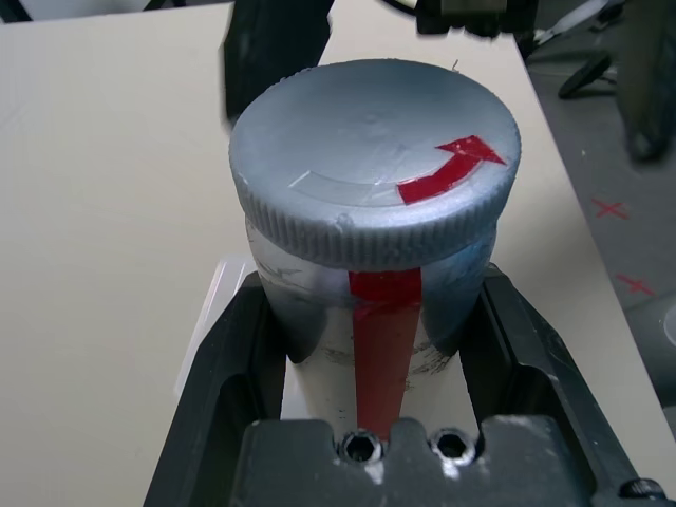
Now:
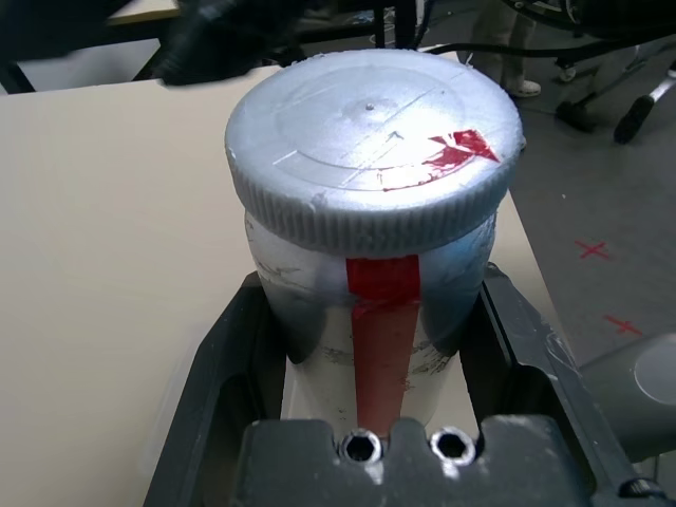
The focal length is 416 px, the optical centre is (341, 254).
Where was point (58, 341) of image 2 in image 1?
[75, 277]
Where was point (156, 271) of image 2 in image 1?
[172, 210]
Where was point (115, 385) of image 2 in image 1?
[135, 321]
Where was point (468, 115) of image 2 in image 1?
moved
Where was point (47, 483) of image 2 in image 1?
[73, 411]
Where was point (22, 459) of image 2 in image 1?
[48, 389]
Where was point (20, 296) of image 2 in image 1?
[34, 232]
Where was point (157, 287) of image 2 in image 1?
[174, 226]
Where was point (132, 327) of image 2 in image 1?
[149, 265]
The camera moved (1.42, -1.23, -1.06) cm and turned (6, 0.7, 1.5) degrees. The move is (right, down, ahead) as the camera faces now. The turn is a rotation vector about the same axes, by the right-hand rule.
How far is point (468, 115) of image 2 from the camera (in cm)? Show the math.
Match in image 1: it moved, so can't triangulate
Depth: about 7.6 cm
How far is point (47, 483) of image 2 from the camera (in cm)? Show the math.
Match in image 1: (73, 411)
Lens distortion: too large to triangulate
Depth: about 25.1 cm
